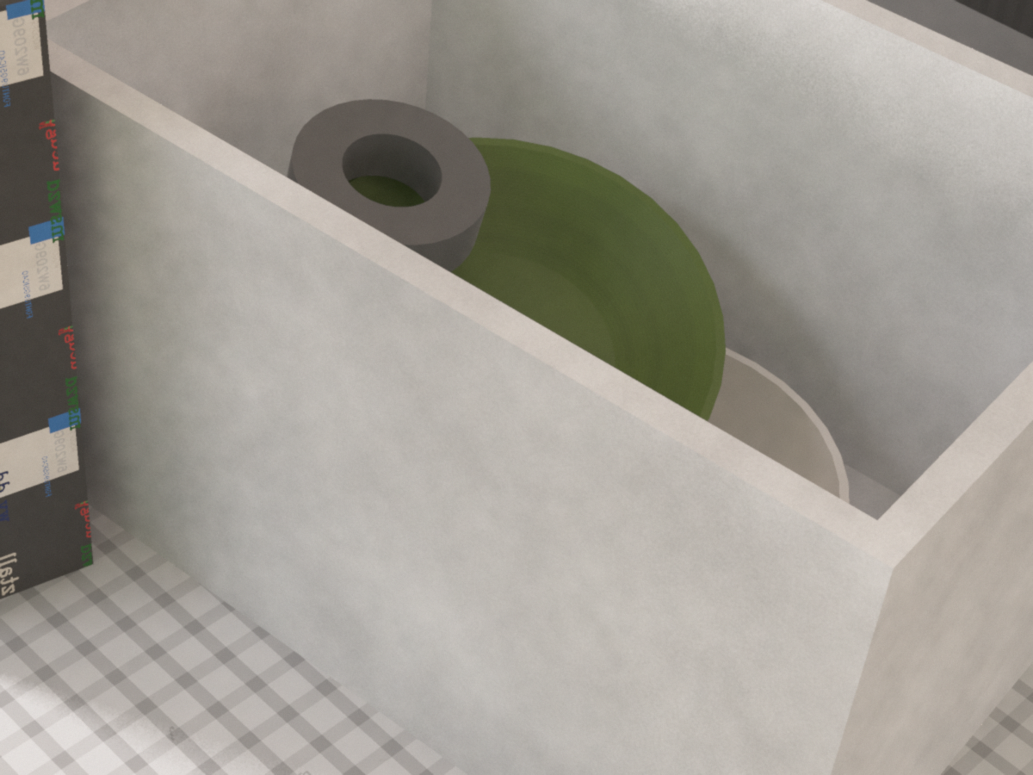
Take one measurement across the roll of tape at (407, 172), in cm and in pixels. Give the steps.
Real span ≈ 6.4 cm
Edges: (312, 117), (483, 216)
Span in pixels = √((483 − 312)² + (216 − 117)²) = 198 px
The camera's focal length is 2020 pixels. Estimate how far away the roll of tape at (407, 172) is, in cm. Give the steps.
Depth = focal length × real span / span in pixels = 2020 × 6.4 / 198 = 65.3 cm
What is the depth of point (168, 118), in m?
0.54
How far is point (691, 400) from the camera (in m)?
0.64
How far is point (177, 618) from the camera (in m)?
0.64
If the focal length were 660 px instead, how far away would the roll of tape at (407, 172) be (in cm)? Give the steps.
Depth = focal length × real span / span in pixels = 660 × 6.4 / 198 = 21.3 cm
